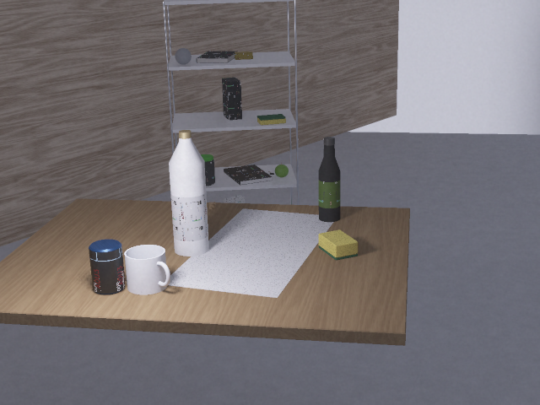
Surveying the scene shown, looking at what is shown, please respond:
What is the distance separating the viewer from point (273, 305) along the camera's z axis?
6.081ft

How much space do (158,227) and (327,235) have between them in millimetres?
498

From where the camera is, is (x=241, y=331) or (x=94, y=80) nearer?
(x=241, y=331)

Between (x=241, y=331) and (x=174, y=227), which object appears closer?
(x=241, y=331)

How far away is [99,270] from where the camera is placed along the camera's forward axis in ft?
6.246

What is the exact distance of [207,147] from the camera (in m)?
5.540

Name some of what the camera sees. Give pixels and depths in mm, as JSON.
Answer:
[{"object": "sponge", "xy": [337, 245], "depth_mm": 2076}, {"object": "bottle", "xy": [329, 184], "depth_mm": 2311}]

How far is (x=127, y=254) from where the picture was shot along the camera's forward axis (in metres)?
1.950

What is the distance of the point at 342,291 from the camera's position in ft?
6.269

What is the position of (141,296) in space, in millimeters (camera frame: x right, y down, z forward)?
(-289, 211, 1913)

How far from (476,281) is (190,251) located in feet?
7.004

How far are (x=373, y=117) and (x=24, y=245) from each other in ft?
16.422

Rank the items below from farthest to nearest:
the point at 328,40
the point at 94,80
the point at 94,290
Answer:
the point at 328,40, the point at 94,80, the point at 94,290

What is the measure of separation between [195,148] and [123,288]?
0.388 metres

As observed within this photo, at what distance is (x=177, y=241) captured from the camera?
2.135 meters

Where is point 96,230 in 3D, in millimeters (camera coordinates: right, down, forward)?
(-475, 77, 2331)

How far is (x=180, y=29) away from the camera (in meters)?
5.168

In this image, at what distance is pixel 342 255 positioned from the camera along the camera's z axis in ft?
6.849
